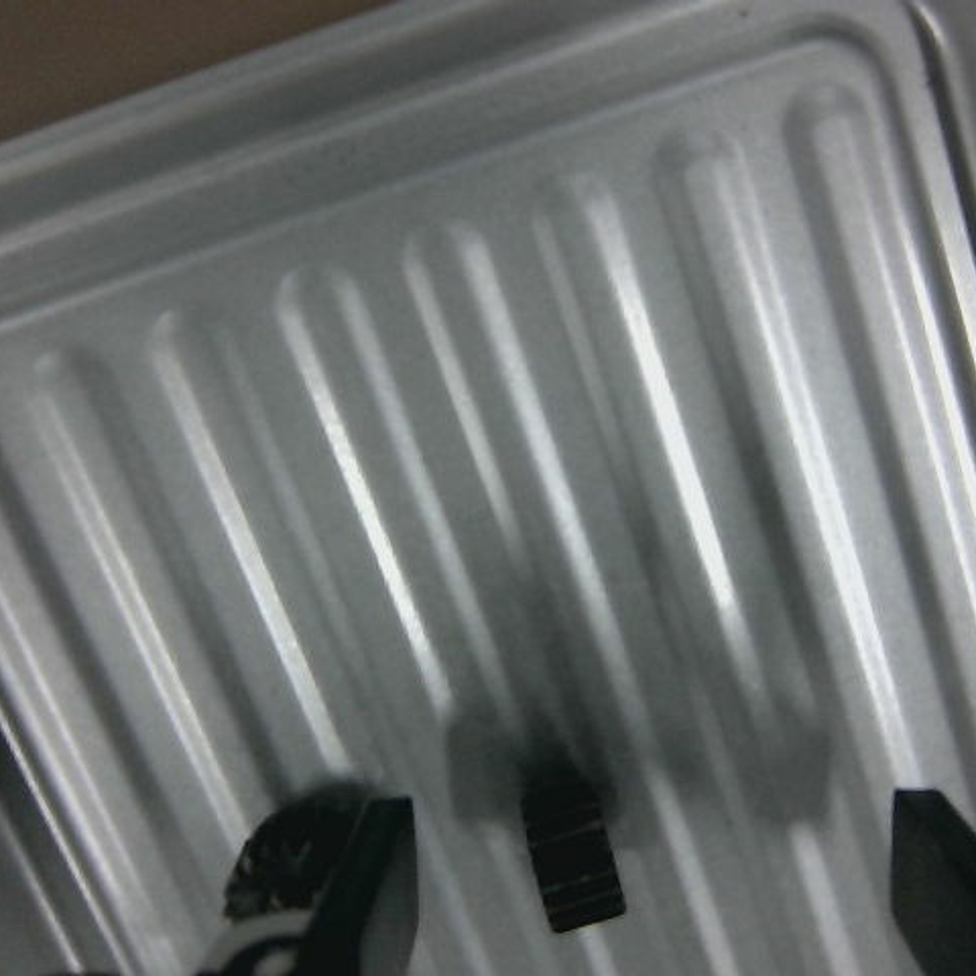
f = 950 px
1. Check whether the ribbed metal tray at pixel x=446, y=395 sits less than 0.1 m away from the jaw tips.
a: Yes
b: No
a: Yes
